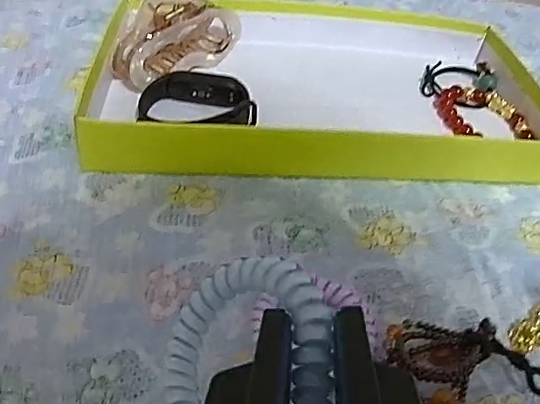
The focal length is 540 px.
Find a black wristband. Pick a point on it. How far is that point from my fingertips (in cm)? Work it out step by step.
Where the fingertips would meet: at (308, 323), depth ≈ 13.1 cm
Black wristband: at (218, 91), depth ≈ 30.3 cm
Forward = object depth − fingertip depth = 30.3 − 13.1 = 17.2 cm
Right of the fingertips ≈ -5.2 cm
Down from the fingertips ≈ -8.8 cm
Straight-line distance = √(forward² + right² + down²) = √(17.2² + (-5.2)² + (-8.8)²) = 20.0 cm
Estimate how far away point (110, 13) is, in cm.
39.6
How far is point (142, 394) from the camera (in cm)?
18.0
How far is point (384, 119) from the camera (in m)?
0.330
